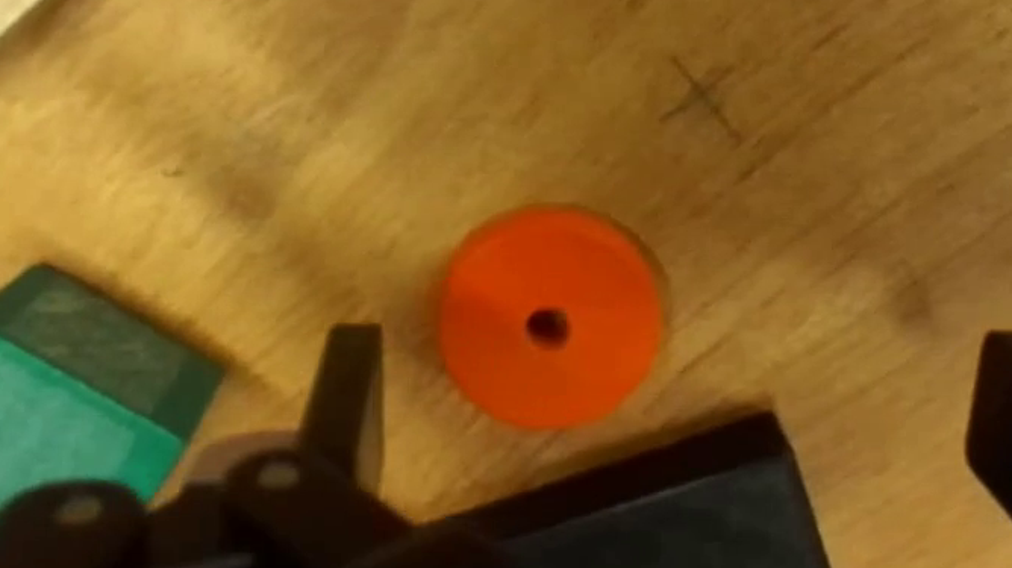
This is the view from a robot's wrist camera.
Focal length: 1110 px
From the camera's view, would pushing the round orange block located at x=550, y=274 on its left side make it slide toward the green block located at x=29, y=427?
[1] no
[2] yes
-> [1] no
Which edge should a side-to-side scan start from, right or left, if the round orange block located at x=550, y=274 is meant to come ahead of the green block located at x=29, y=427?
[1] right
[2] left
-> [1] right
Which side of the photo, bottom or top, should a crop start from so that the green block located at x=29, y=427 disappears before the round orange block located at x=550, y=274?
[1] top
[2] bottom
-> [2] bottom
